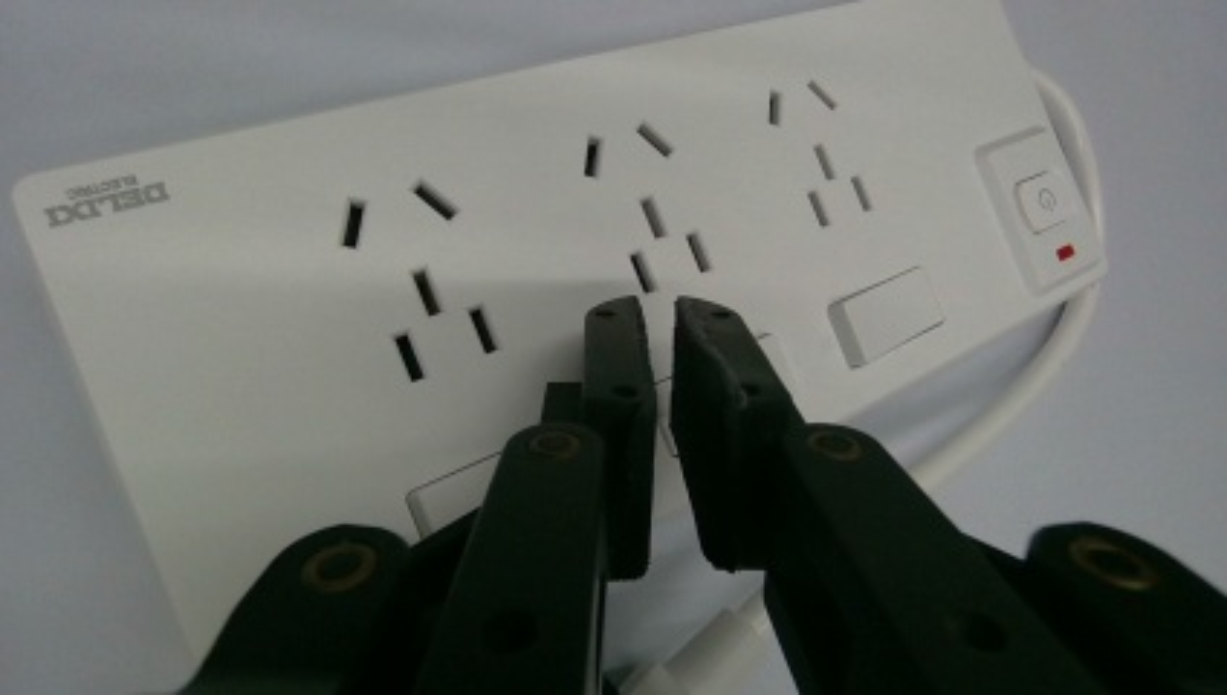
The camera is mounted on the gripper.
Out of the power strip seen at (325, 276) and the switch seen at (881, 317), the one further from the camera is the switch.
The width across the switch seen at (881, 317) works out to 0.5 inches.
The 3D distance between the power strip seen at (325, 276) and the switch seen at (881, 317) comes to 4.2 inches.
